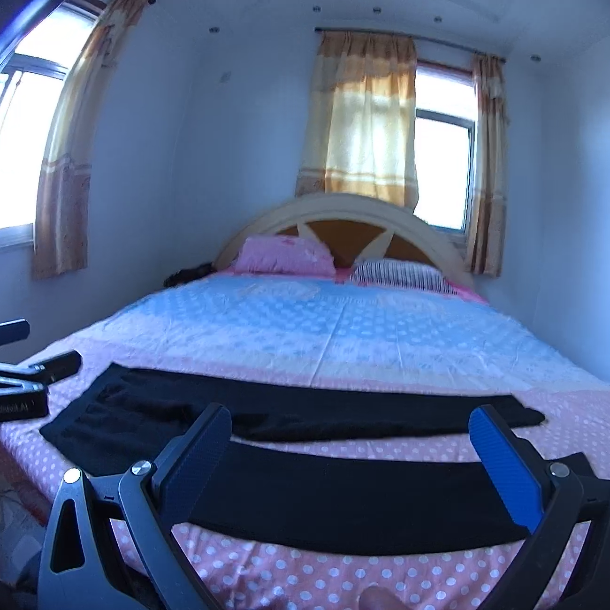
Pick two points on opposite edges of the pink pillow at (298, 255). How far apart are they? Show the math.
Physical size ≈ 55.2 cm
Edge pixels: (239, 253), (332, 257)
Size in the image = sqrt((332 - 239)^2 + (257 - 253)^2) = 93 px
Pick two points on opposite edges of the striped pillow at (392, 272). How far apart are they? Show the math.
Physical size ≈ 55.2 cm
Edge pixels: (354, 268), (444, 279)
Size in the image = sqrt((444 - 354)^2 + (279 - 268)^2) = 91 px
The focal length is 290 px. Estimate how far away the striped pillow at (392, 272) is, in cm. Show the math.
Distance from the camera = focal length * physical size / size in the image = 290 * 55.2 / 91 = 175.9 cm
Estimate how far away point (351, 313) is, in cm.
106.0
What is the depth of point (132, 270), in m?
1.555
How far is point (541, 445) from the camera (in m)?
0.380
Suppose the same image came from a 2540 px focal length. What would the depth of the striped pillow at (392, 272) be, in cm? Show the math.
Distance from the camera = focal length * physical size / size in the image = 2540 * 55.2 / 91 = 1540.7 cm
